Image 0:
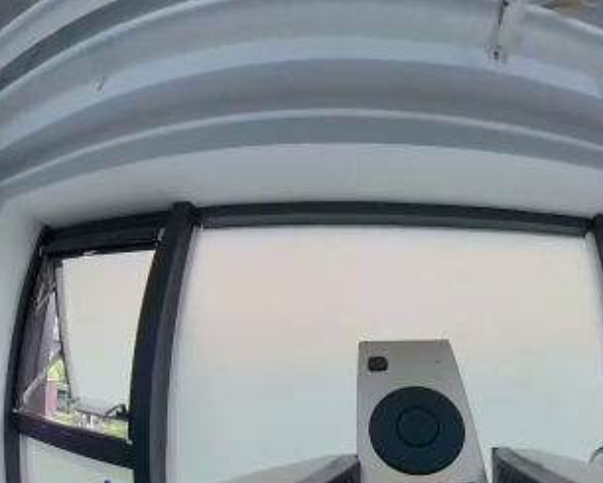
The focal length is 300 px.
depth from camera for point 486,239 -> About 962 mm.
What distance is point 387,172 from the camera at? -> About 922 mm.
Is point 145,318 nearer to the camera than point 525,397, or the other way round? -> Point 525,397.
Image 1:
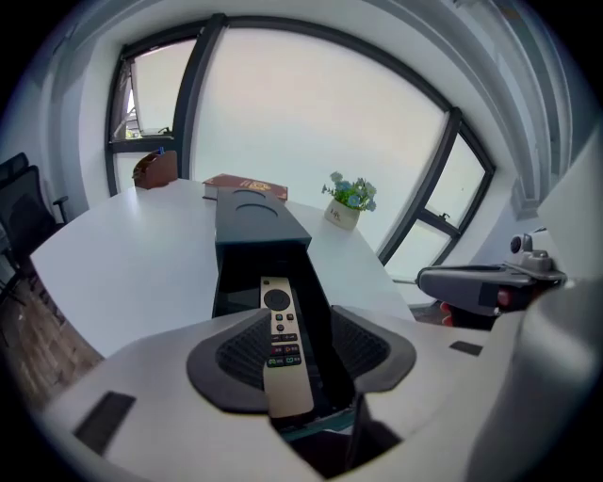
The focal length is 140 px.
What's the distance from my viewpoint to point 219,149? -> About 704 mm.
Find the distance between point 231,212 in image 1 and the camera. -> About 234 mm.
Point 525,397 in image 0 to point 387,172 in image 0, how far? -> About 862 mm.
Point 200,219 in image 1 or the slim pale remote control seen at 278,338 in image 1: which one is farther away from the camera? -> Point 200,219 in image 1.
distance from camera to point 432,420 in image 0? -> About 78 mm.
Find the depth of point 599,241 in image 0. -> About 776 mm.
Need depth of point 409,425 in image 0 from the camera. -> About 79 mm.
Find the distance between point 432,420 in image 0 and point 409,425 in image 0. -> About 8 mm.
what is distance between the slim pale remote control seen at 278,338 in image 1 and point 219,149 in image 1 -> About 992 mm.
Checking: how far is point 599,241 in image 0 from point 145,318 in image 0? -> About 1711 mm.
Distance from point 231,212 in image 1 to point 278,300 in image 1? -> About 169 mm.
